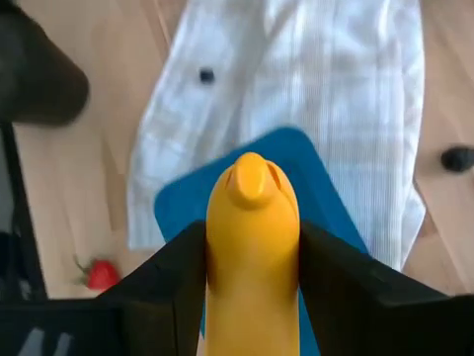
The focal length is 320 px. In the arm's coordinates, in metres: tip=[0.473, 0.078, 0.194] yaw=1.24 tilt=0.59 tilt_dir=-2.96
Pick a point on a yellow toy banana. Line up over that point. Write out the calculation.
Yellow toy banana: pixel (251, 252)
Going straight down, the gripper lands at: (255, 233)
Offset right in the image ~ 0.004 m
Offset up in the image ~ -0.004 m
Image right, in the arm's axes = (cos(yaw), sin(yaw)) = (cos(1.24), sin(1.24)) = (0.325, 0.946)
Image up, in the arm's axes = (-sin(yaw), cos(yaw)) = (-0.946, 0.325)
Move = offset right * image right + offset up * image up = 0.004 * (0.325, 0.946) + (-0.004) * (-0.946, 0.325) = (0.005, 0.002) m
New position = tip + move = (0.473, 0.078) + (0.005, 0.002) = (0.478, 0.080) m
Distance to move = sqrt(0.005**2 + 0.002**2) = 0.005 m
Lined up before moving (within 0.02 m)? 0.005 < 0.02, so yes
